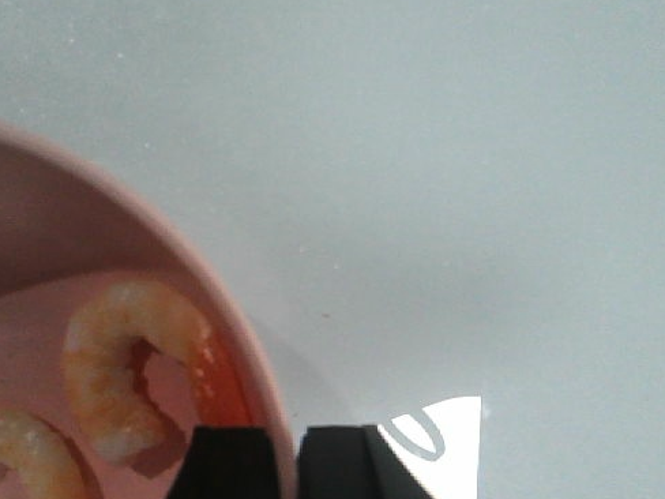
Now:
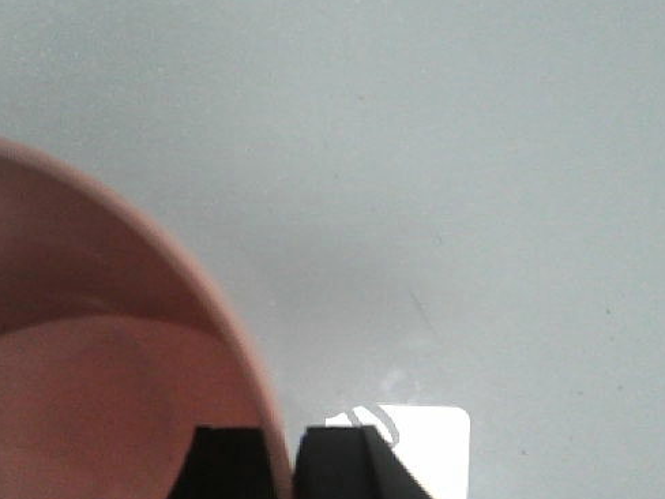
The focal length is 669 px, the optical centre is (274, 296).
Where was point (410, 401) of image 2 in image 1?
out of view
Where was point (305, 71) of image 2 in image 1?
[245, 274]
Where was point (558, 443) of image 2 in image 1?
out of view
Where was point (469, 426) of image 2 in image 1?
out of view
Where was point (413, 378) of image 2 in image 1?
out of view
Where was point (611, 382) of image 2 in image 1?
out of view
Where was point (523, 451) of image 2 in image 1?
out of view
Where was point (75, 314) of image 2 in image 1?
out of view
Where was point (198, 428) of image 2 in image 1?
on the gripper
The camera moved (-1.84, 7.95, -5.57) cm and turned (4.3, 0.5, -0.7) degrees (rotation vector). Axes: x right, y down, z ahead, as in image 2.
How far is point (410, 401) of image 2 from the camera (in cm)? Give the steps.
Same point in image 1: out of view, so can't triangulate
Depth ≈ 22.5 cm
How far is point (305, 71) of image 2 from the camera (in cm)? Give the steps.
Same point in image 1: (245, 274)
Lens distortion: small
Without the rotation = (245, 274) rotated by (-4.3, -0.5, 0.7) degrees = (239, 324)
Shift in y = 324 - 71 = 253 px
Pixels from centre = 324 - 296 = 28 px
Depth = (focal length × move down - pixels from centre × move ahead) / shift = (669 × 7.95 - 28 × (-5.57)) / 253 = (5318.55 - (-155.96)) / 253 = 5474.51 / 253 = 21.6 cm
